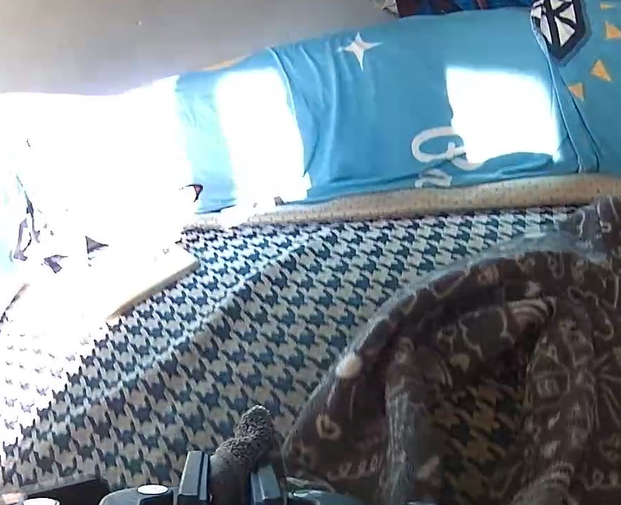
> Tell me the distance between the surface at column 560, row 170 and the surface at column 7, row 248. [m] Roughly is fine.
0.67
> Looking at this photo, what's the depth of the surface at column 63, row 352 (m)? Roughly is fine.
0.44
> Report the depth value at the surface at column 560, row 170. [m] Roughly is fine.
0.45
> How far does the surface at column 562, row 101 lie from the point of view of this shot (m)? Roughly is fine.
0.43
> What depth does the camera see the surface at column 7, row 248 at (m)? Roughly is fine.
0.63
> Which is closer to the camera if you compare the surface at column 485, row 285 and the surface at column 210, row 305?
surface at column 485, row 285
